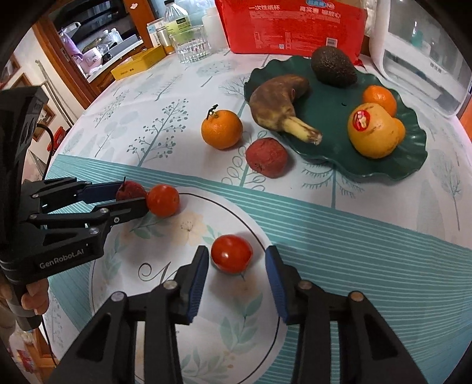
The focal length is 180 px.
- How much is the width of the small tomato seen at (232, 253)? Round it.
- 3 centimetres
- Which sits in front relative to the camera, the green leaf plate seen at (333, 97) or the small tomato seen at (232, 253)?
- the small tomato
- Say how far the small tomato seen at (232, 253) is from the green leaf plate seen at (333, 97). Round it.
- 22 centimetres
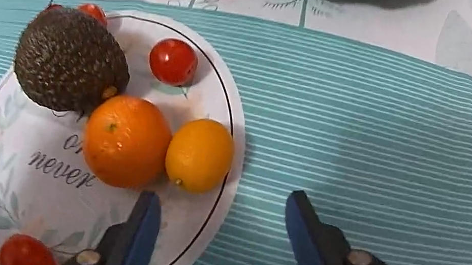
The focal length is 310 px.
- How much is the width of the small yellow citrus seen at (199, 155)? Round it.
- 3 centimetres
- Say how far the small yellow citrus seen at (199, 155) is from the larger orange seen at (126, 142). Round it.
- 3 centimetres
